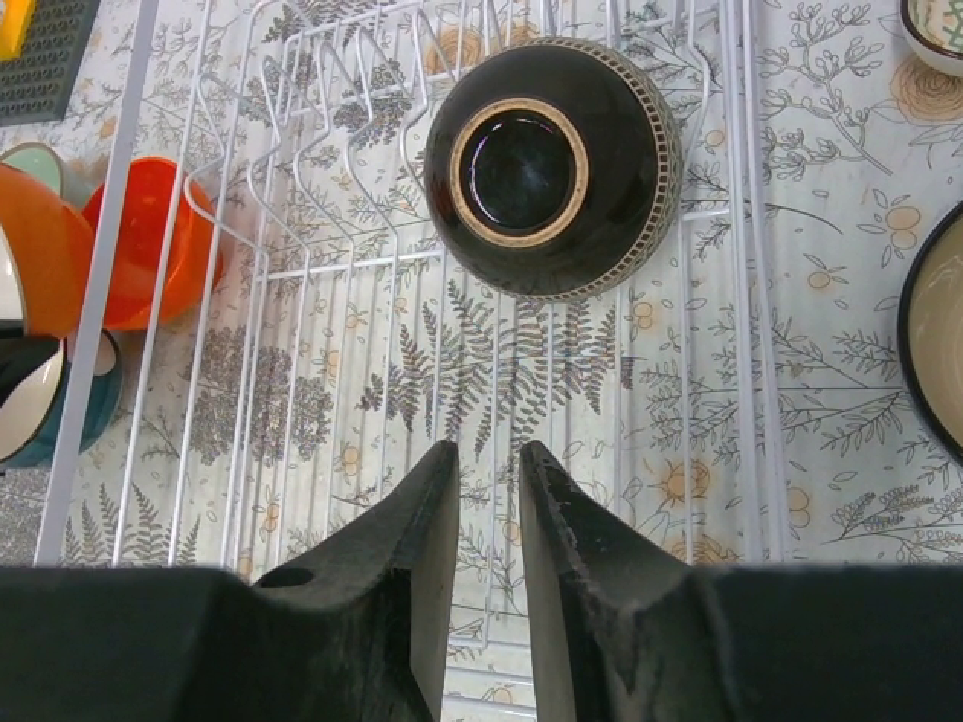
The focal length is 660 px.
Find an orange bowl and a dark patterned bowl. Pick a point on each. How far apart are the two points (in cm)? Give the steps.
Orange bowl: pixel (150, 182), depth ≈ 42.3 cm
Dark patterned bowl: pixel (554, 156), depth ≈ 23.7 cm
Offset in the image plane ≈ 24.7 cm
Depth offset = 42.3 - 23.7 = 18.6 cm
Straight-line distance = √(offset in the image plane² + depth offset²) = √(24.7² + 18.6²) = 30.9 cm
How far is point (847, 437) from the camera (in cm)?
27.3
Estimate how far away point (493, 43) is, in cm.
39.6
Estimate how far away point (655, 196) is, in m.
0.25
